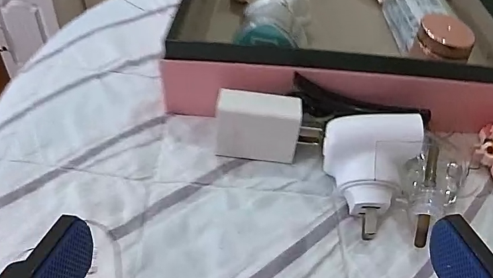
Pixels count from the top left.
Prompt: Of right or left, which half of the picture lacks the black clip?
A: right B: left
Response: B

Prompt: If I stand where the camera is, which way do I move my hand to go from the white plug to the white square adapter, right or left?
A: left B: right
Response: A

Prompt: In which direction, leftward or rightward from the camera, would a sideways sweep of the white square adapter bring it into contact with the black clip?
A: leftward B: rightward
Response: B

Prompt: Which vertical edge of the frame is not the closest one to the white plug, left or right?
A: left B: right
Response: A

